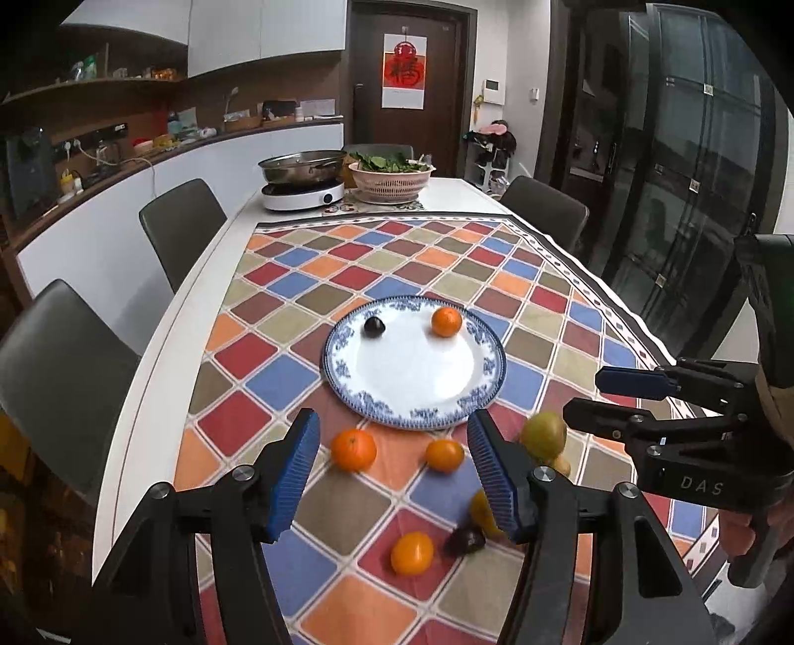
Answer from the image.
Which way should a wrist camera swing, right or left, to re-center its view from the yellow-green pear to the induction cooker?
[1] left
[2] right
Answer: 1
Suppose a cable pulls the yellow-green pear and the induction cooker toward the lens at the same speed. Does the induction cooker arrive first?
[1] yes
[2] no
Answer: 2
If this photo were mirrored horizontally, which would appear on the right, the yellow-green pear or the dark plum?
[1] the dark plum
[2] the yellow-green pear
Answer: 1
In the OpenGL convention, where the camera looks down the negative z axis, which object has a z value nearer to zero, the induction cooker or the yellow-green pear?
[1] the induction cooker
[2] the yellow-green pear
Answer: 2
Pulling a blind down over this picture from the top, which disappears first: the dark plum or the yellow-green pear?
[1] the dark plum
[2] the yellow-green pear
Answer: 1
